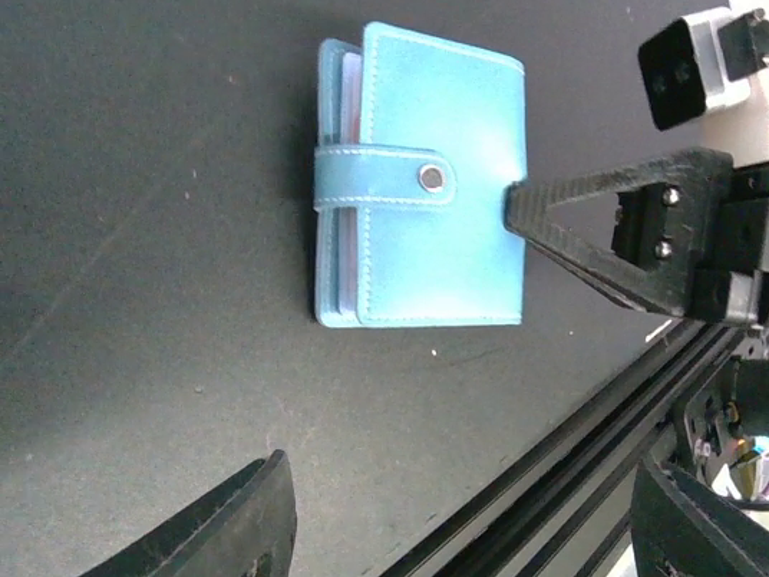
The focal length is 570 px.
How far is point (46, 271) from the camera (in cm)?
14.9
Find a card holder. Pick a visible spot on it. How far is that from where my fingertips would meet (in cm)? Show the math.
Where the fingertips would meet: pixel (464, 488), depth ≈ 9.6 cm
Card holder: pixel (409, 195), depth ≈ 19.7 cm
Forward = object depth − fingertip depth = 19.7 − 9.6 = 10.1 cm
Right of the fingertips ≈ -1.8 cm
Down from the fingertips ≈ -6.7 cm
Straight-line distance = √(forward² + right² + down²) = √(10.1² + (-1.8)² + (-6.7)²) = 12.3 cm
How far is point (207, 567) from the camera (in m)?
0.07
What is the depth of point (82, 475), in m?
0.15
